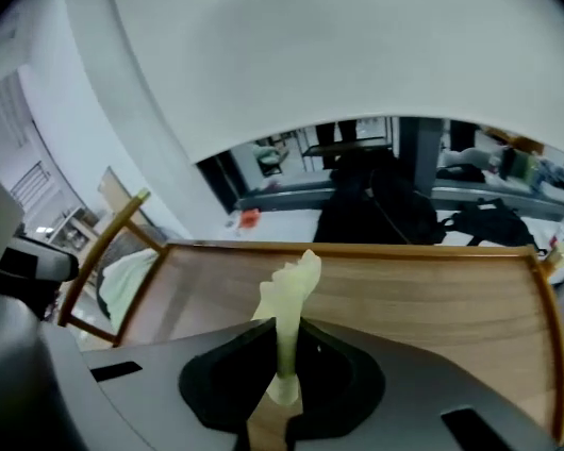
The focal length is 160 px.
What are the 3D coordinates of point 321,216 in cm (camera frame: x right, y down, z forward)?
(14.8, -3.5, 58.9)

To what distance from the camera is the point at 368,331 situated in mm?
113

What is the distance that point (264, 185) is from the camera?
1108mm

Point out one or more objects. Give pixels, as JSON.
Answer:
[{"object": "pale yellow cloth", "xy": [288, 287]}]

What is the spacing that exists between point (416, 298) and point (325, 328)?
0.10m

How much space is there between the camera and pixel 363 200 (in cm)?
47.3

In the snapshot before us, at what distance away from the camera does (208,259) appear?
0.852ft

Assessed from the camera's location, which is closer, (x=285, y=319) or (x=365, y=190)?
(x=285, y=319)

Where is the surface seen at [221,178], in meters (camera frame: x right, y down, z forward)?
(-0.329, -0.264, 0.847)

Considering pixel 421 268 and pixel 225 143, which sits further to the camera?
pixel 225 143

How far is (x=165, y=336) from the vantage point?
17.7cm

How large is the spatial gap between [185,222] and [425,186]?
0.95 metres

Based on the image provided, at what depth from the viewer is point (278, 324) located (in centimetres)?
9.2

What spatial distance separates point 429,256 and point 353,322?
10.6 cm

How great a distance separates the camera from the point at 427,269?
0.411 feet

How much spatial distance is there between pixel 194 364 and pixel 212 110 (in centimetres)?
64.7

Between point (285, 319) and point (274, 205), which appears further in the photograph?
point (274, 205)

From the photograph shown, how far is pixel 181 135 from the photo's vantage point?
575 millimetres
